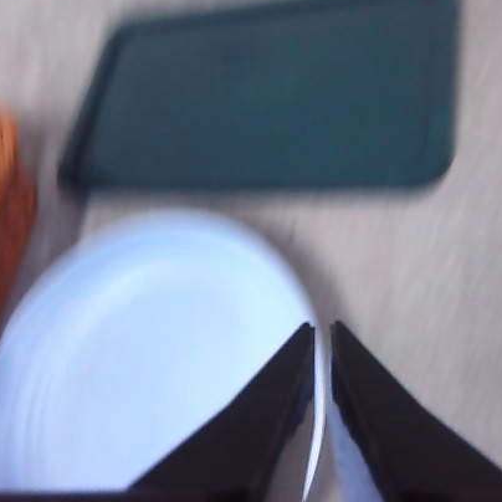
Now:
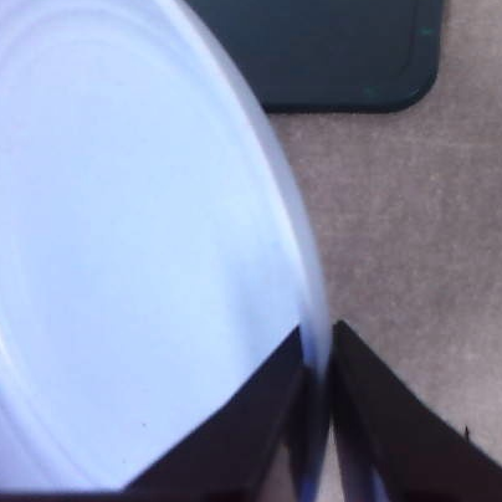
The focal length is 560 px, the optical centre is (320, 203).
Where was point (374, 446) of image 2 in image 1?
on the gripper
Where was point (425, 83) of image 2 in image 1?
[442, 170]
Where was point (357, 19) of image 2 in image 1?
[378, 113]
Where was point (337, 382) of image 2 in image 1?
on the gripper
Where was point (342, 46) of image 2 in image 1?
[365, 137]
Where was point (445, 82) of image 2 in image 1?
[460, 168]
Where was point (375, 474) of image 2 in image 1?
on the gripper
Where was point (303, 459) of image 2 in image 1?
on the gripper
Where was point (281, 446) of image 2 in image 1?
on the gripper
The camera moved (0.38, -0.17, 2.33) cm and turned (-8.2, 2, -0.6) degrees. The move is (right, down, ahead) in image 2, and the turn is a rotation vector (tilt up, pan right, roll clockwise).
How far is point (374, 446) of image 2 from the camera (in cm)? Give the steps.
Same point in image 1: it moves with the camera, so can't triangulate
Depth by eye ~ 7.4 cm
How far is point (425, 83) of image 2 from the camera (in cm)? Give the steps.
Same point in image 1: (442, 170)
Lens distortion: small
With the camera's turn undone = (442, 170) rotated by (8.2, -2, 0.6) degrees = (424, 90)
Disparity in y = 90 - 83 = 7 px, too small to triangulate
Depth by eye ~ 27.0 cm
